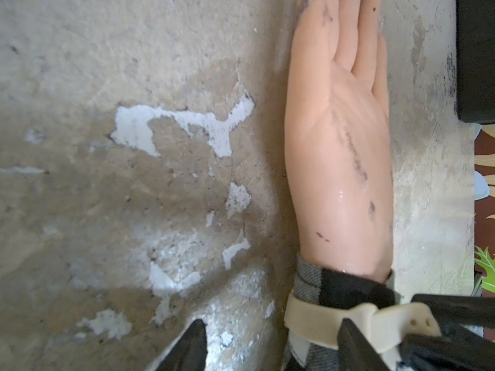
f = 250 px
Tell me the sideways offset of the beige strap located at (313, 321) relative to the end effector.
Right by 1.7 cm.
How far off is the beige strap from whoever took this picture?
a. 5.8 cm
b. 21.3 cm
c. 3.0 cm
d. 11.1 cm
d
